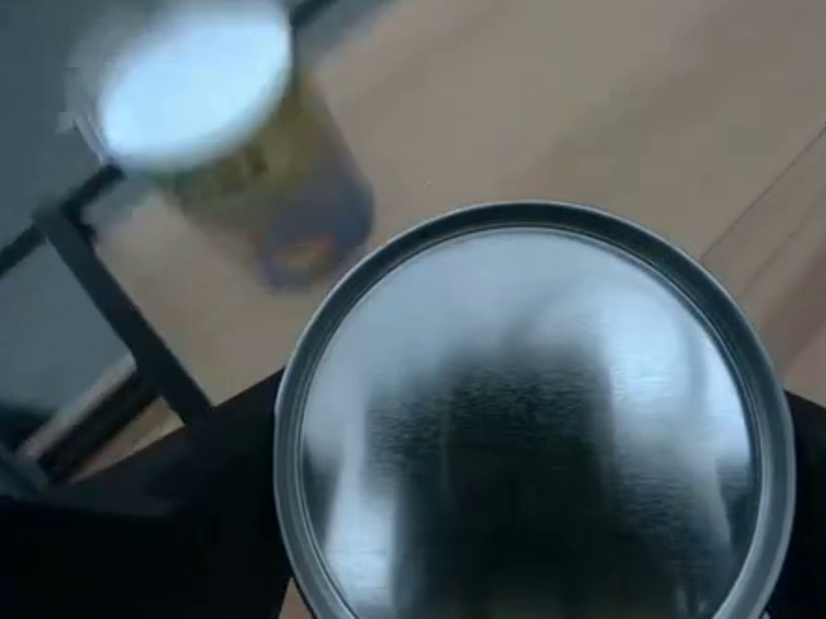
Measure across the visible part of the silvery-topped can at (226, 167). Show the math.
True span ≈ 10.5 cm
Endpoints: (154, 11), (283, 288)
Apparent span = sqrt((283 - 154)^2 + (288 - 11)^2) = 306 px
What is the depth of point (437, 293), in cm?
9.6
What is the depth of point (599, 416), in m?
0.085
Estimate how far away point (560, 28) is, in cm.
28.4
